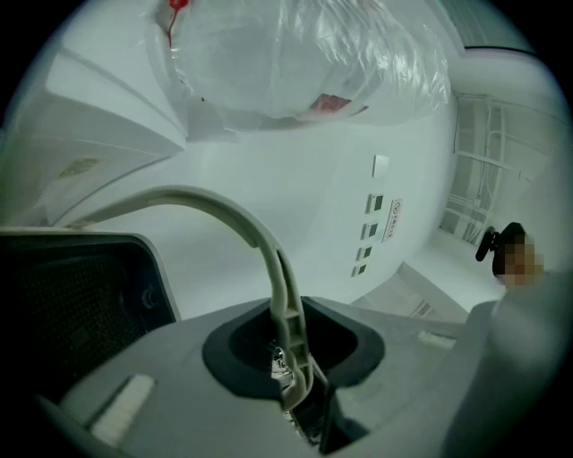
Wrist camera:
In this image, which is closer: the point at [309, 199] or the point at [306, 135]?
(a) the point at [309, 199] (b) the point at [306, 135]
b

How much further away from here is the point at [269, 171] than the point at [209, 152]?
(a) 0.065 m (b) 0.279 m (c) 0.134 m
a

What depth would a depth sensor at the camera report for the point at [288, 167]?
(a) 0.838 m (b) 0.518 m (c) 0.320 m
c

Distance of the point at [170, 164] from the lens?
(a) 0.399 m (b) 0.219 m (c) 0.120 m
b

